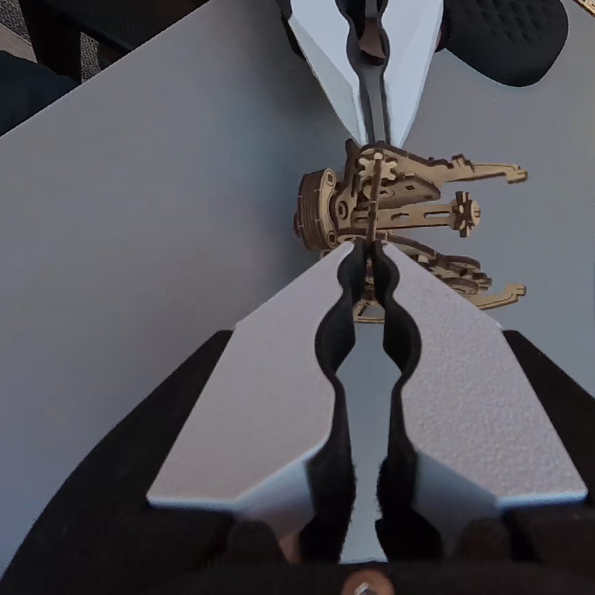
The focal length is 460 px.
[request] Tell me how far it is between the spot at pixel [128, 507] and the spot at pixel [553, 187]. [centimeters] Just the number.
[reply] 30.5
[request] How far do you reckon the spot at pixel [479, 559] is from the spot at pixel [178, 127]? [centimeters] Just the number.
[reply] 23.4
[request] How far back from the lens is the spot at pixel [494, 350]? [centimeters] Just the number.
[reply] 8.5
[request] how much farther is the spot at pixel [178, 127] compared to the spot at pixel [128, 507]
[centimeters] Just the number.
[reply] 17.1
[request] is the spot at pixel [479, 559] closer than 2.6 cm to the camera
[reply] no
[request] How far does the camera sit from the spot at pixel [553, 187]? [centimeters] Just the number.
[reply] 27.9
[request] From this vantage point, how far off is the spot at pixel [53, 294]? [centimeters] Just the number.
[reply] 20.2
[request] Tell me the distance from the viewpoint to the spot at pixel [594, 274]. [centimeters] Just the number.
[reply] 25.9
